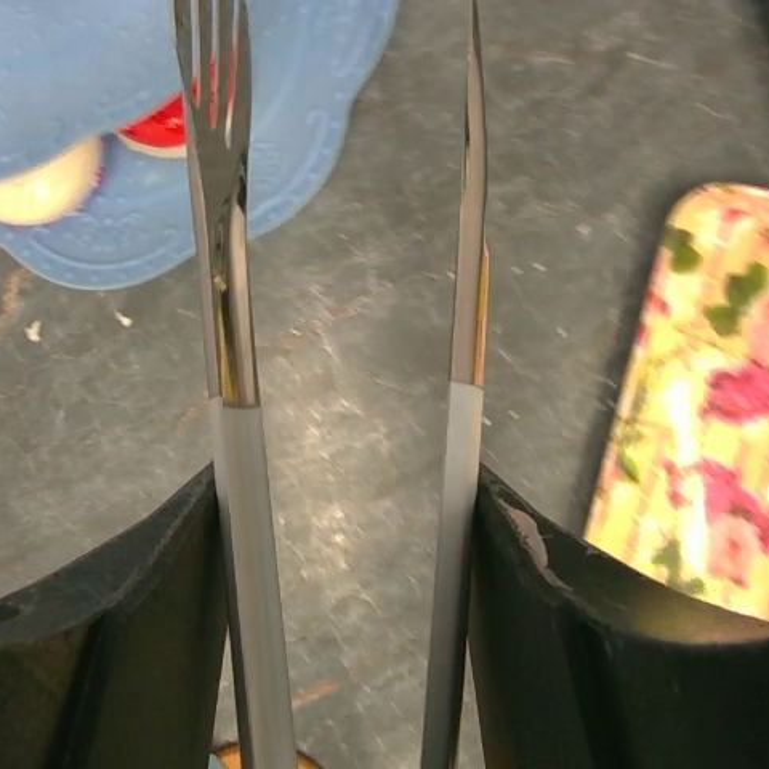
Q1. Judging by the picture, is the floral tray at (756, 393) right of the gripper or left of it?
(1) right
(2) left
A1. (1) right

Q2. Is 6.7 centimetres of forward travel enough to carry the fingertips beyond the point where they line up with the floral tray at (756, 393)?
(1) Yes
(2) No
A2. (2) No

